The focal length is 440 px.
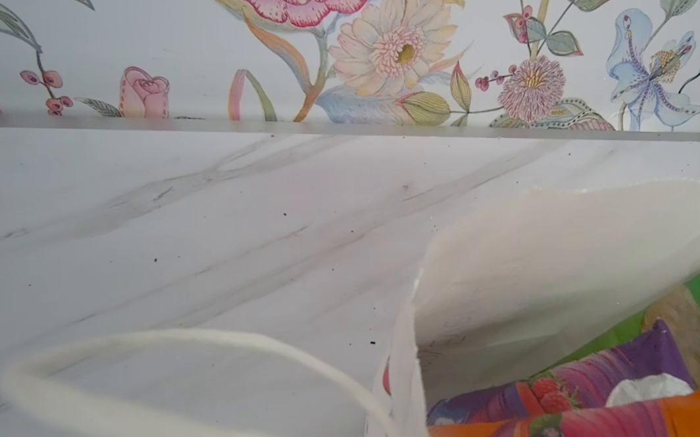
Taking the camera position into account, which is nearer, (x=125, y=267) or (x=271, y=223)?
(x=125, y=267)

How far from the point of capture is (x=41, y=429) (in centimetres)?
33.4

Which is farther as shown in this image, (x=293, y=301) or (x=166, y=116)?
(x=166, y=116)

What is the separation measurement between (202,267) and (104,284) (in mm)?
74

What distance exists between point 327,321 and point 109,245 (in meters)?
0.199

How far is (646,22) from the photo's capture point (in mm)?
517

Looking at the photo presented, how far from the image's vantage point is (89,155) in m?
0.492

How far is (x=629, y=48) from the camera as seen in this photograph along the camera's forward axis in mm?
539

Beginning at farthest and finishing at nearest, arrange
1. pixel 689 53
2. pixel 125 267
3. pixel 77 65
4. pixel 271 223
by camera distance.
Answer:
pixel 689 53 > pixel 77 65 > pixel 271 223 > pixel 125 267

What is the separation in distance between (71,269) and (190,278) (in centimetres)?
9.2

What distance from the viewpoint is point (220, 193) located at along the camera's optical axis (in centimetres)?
47.2

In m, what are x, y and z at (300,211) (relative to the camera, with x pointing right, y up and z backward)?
(-0.044, 0.004, -0.464)

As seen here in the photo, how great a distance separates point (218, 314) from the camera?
39.1 centimetres

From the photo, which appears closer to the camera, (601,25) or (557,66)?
(601,25)

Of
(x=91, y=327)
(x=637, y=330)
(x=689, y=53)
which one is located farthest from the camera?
(x=689, y=53)

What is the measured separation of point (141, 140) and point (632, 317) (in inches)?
19.00

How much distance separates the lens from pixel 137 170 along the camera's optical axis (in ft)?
1.590

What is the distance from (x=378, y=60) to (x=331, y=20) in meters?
0.065

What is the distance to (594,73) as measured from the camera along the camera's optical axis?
56.1 cm

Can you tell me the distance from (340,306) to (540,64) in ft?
1.260

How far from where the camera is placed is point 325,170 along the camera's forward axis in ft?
1.644

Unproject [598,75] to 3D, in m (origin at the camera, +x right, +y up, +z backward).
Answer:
(0.332, 0.178, -0.563)

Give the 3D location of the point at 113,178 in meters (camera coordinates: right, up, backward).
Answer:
(-0.217, 0.031, -0.477)
